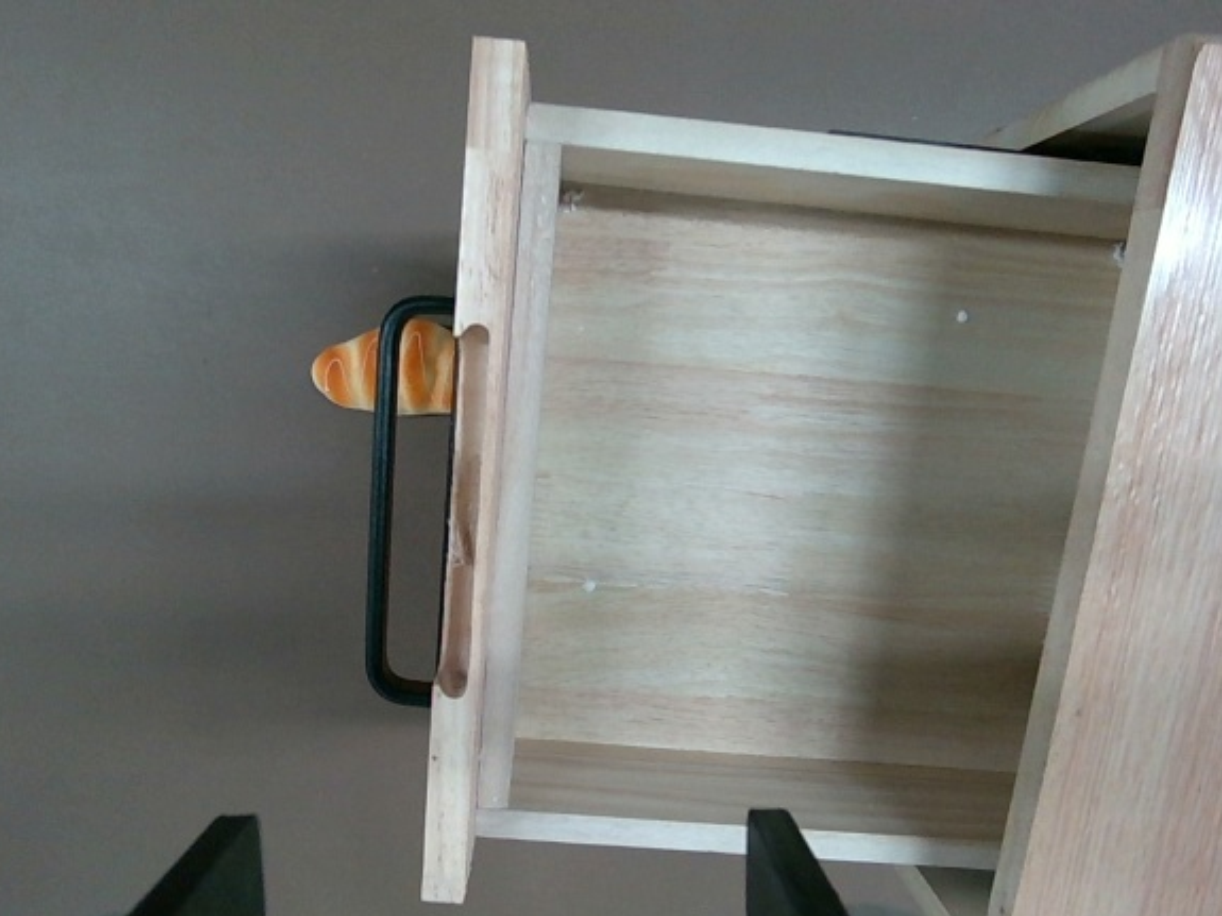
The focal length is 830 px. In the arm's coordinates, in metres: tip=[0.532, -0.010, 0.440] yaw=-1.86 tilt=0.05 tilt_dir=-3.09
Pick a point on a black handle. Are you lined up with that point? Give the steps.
Black handle: at (396, 689)
Spot straight below the gripper: (521, 557)
Error right in the picture: about -0.054 m
Error up in the picture: about -0.056 m
Picture right, in the arm's axes = (cos(yaw), sin(yaw)) = (cos(-1.86), sin(-1.86)) = (-0.285, -0.958)
Picture up, in the arm's axes = (-sin(yaw), cos(yaw)) = (0.958, -0.285)
Move = error right * picture right + error up * picture up = -0.054 * (-0.285, -0.958) + (-0.056) * (0.958, -0.285) = (-0.038, 0.068) m
Goal = tip + move = (0.532, -0.010) + (-0.038, 0.068) = (0.494, 0.058) m
Distance to move = sqrt((-0.038)^2 + 0.068^2) = 0.078 m
Lined up (within 0.02 m)? 0.078 >= 0.02, so no
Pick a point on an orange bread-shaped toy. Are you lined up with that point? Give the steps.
Orange bread-shaped toy: at (345, 370)
Spot straight below the gripper: (521, 557)
Error right in the picture: about -0.122 m
Error up in the picture: about 0.069 m
Picture right, in the arm's axes = (cos(yaw), sin(yaw)) = (cos(-1.86), sin(-1.86)) = (-0.285, -0.958)
Picture up, in the arm's axes = (-sin(yaw), cos(yaw)) = (0.958, -0.285)
Move = error right * picture right + error up * picture up = -0.122 * (-0.285, -0.958) + 0.069 * (0.958, -0.285) = (0.101, 0.097) m
Goal = tip + move = (0.532, -0.010) + (0.101, 0.097) = (0.633, 0.087) m
Distance to move = sqrt(0.101^2 + 0.097^2) = 0.140 m
Lined up (within 0.02 m)? 0.140 >= 0.02, so no
